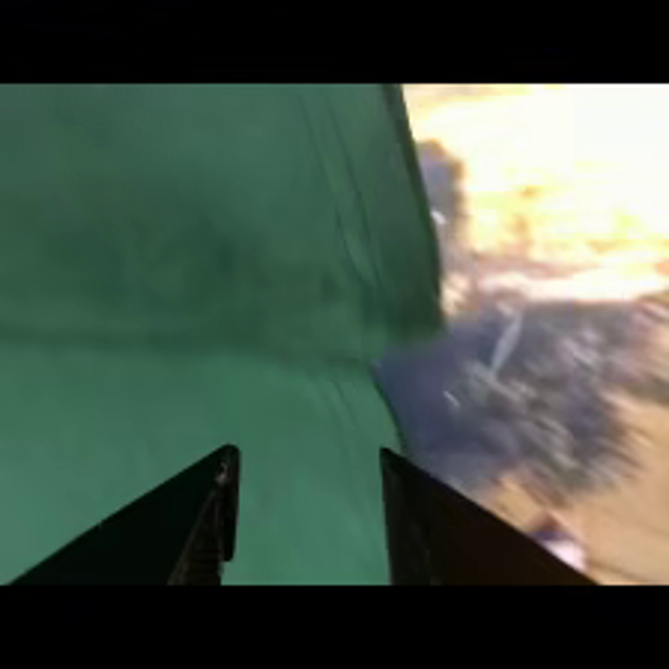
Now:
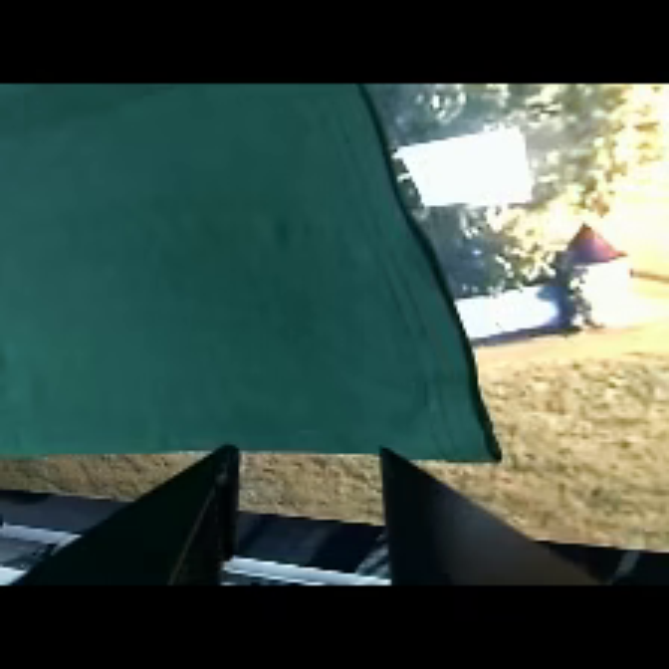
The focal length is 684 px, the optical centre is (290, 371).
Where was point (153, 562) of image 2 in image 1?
on the gripper
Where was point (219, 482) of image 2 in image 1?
on the gripper
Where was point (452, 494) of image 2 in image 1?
on the gripper
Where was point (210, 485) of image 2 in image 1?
on the gripper
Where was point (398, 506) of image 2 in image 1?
on the gripper
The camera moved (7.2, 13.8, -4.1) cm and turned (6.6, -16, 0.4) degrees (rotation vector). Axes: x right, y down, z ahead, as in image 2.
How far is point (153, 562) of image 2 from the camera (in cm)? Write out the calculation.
Match in image 1: it moves with the camera, so can't triangulate
Depth by eye ≈ 10.8 cm
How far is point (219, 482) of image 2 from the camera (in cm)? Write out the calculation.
Match in image 1: it moves with the camera, so can't triangulate
Depth by eye ≈ 14.4 cm
